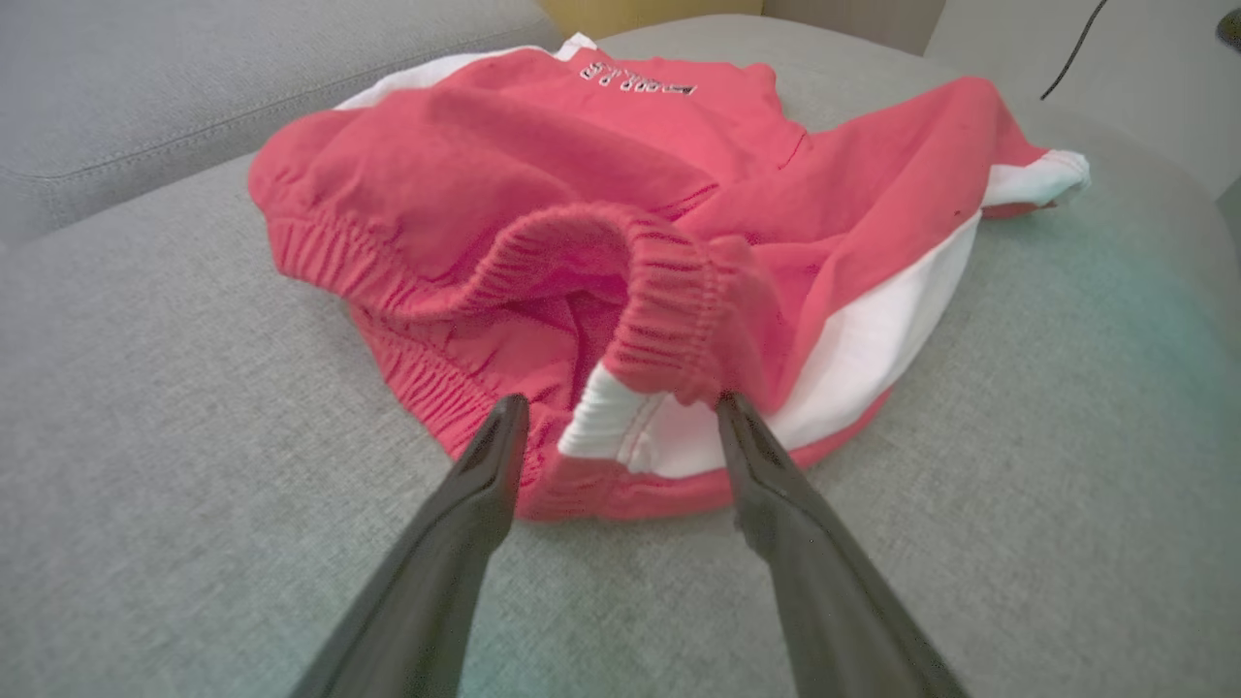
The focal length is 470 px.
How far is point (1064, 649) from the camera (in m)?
0.110
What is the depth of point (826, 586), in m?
0.064
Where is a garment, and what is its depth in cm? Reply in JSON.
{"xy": [596, 243], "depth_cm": 10.2}
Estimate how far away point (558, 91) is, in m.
0.232
